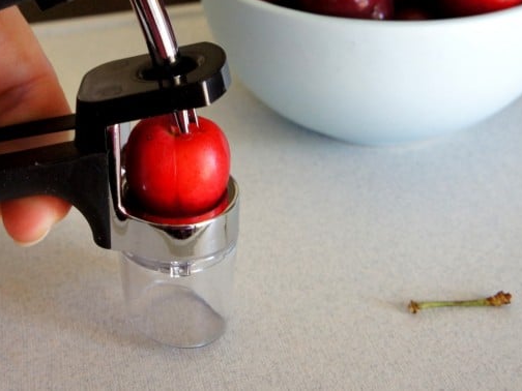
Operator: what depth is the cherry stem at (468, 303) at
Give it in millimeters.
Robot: Depth: 279 mm.
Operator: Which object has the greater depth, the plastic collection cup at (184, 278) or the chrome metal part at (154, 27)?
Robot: It's the plastic collection cup.
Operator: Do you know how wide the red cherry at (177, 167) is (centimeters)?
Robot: Roughly 2.6 cm.
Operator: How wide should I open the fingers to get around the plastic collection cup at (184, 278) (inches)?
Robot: About 1.2 in across.
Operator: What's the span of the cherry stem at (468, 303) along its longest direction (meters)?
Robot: Approximately 0.027 m.
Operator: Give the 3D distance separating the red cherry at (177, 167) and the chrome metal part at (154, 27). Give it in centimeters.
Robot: My estimate is 3.5 cm.
